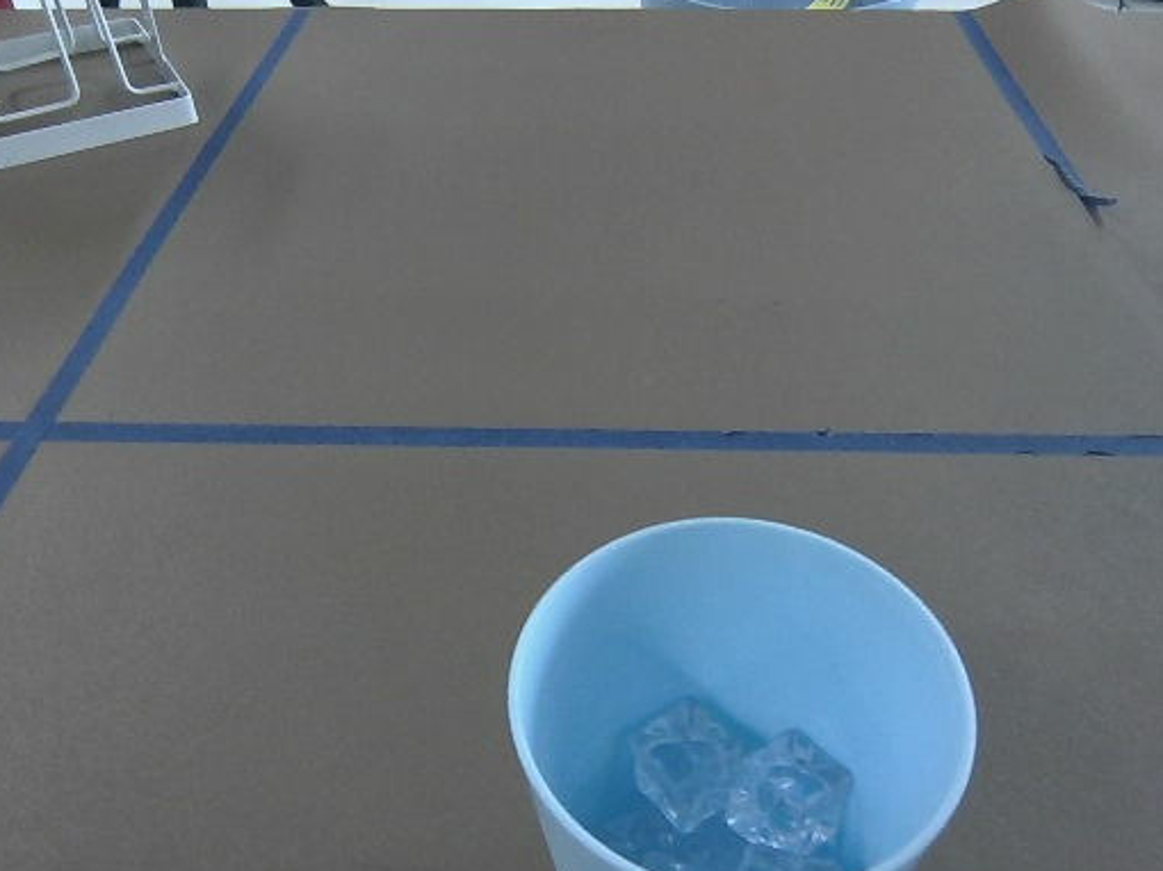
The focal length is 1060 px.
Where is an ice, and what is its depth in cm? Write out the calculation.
Pixel: (790, 787)
Opposite edges: (768, 845), (814, 743)
Size in pixels = √((814 − 768)² + (845 − 743)²) = 112 px
Physical size ≈ 2.3 cm
Depth = focal length × physical size ÷ size in pixels = 1060 × 2.3 ÷ 112 = 21.8 cm
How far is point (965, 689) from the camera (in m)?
0.174
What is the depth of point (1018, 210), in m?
0.462
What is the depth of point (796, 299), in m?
0.413
